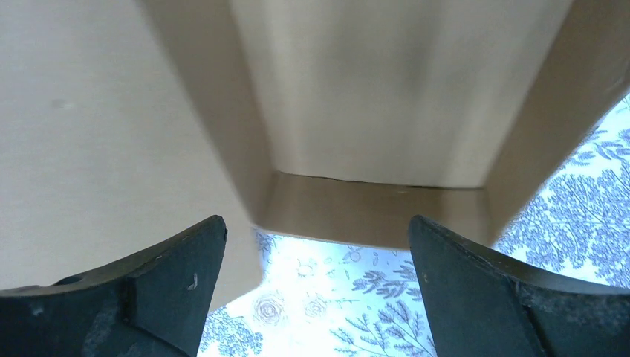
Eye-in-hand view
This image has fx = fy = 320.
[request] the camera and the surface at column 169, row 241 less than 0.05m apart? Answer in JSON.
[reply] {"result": false}
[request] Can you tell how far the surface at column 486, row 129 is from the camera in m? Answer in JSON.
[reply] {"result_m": 0.231}
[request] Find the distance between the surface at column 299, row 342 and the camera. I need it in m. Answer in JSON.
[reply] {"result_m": 0.304}
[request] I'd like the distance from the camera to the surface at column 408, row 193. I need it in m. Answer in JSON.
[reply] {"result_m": 0.278}
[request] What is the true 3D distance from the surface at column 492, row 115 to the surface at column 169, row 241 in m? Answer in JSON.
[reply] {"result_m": 0.217}
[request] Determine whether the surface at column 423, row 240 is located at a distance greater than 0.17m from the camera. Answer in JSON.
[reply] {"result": false}
